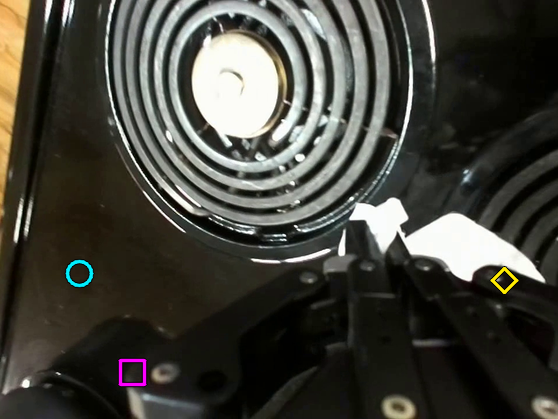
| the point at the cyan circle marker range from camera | 40.7 cm |
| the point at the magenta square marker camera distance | 8.7 cm |
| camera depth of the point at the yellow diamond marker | 11.8 cm |
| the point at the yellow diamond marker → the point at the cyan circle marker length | 38.5 cm |
